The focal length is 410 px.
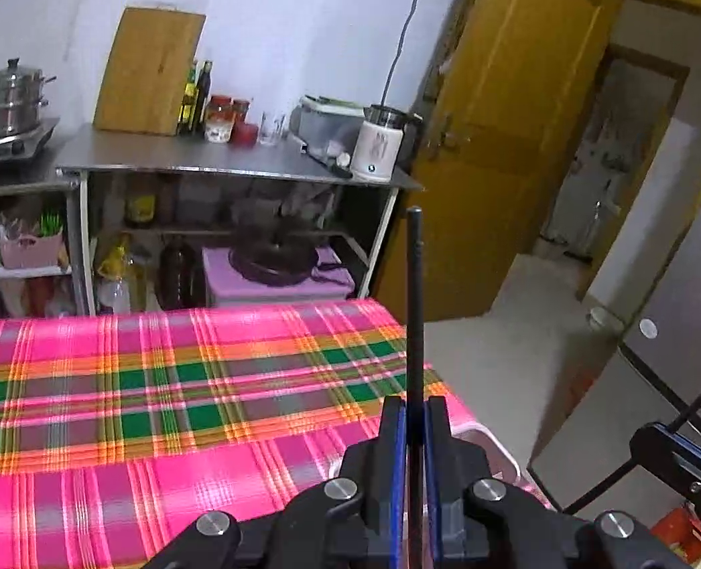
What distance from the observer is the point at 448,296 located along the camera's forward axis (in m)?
1.976

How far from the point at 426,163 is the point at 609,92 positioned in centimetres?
257.6

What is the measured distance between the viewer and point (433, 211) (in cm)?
161.9

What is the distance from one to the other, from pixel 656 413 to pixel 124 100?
1942 millimetres

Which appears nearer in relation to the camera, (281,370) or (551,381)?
(281,370)

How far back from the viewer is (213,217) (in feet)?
4.877

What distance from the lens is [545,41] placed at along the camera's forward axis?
4.387ft

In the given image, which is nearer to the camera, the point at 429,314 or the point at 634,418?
the point at 634,418

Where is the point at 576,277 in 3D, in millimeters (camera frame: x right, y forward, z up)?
(1969, 3236, 76)

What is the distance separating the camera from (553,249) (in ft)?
11.173

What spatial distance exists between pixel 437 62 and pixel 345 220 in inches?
32.64

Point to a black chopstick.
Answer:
[415,316]

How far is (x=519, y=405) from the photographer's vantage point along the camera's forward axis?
5.364 ft

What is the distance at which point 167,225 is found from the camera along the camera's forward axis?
141.2 cm

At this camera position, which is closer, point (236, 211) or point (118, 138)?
point (118, 138)

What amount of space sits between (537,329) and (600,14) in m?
1.808

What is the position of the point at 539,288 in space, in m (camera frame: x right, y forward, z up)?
(1.380, 2.808, -0.020)

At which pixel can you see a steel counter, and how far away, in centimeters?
[207,162], 110.8 centimeters

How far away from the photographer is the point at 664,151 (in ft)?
6.946

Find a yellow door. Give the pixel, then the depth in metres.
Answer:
(503, 115), 1.488 metres
